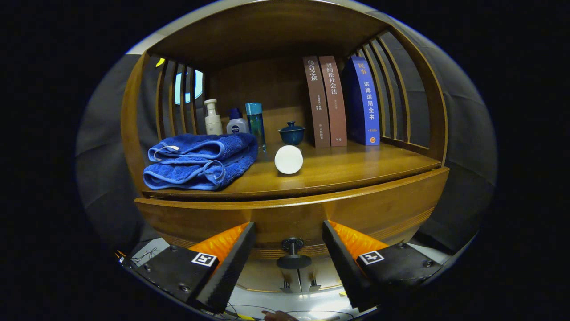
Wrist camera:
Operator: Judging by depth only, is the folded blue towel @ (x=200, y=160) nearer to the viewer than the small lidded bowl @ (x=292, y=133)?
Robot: Yes
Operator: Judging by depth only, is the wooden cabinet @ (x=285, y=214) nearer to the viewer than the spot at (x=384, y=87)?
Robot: Yes
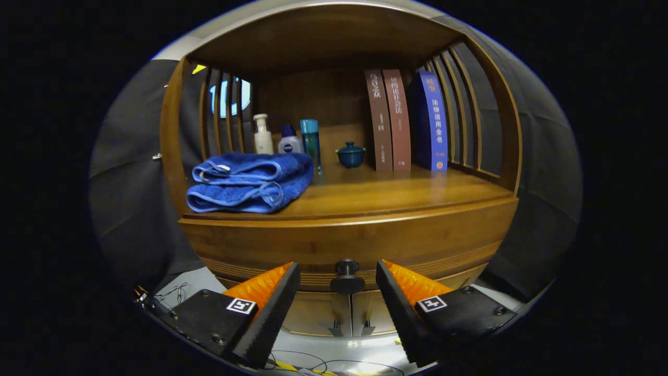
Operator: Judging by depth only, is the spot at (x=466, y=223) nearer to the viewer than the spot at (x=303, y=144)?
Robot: Yes
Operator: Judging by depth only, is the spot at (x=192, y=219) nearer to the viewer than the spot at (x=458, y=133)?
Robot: Yes
